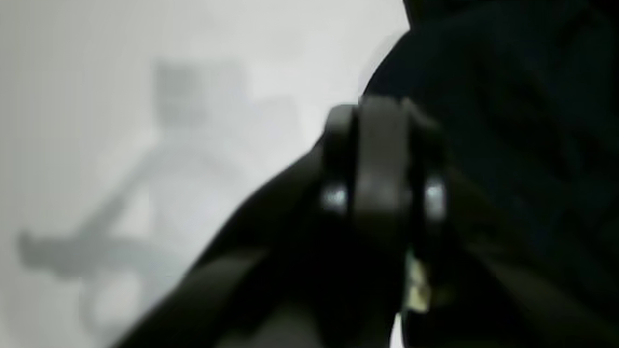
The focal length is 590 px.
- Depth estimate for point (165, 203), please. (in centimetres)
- I'd estimate 28.0 centimetres.
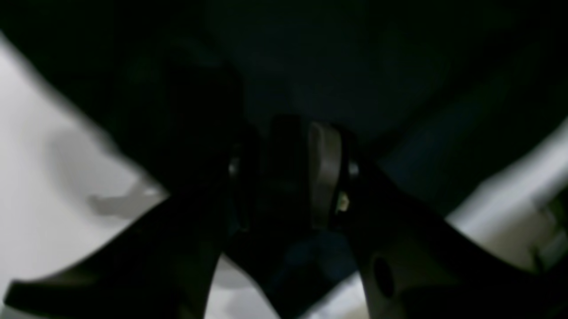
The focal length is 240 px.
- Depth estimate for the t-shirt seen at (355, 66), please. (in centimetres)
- I'd estimate 13.6 centimetres.
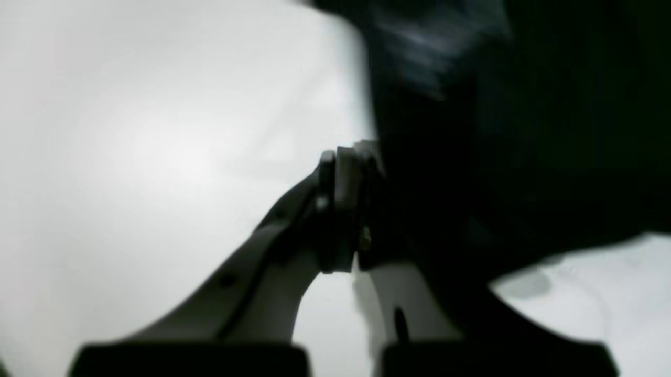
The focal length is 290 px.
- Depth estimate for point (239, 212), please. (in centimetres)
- I'd estimate 18.7 centimetres.
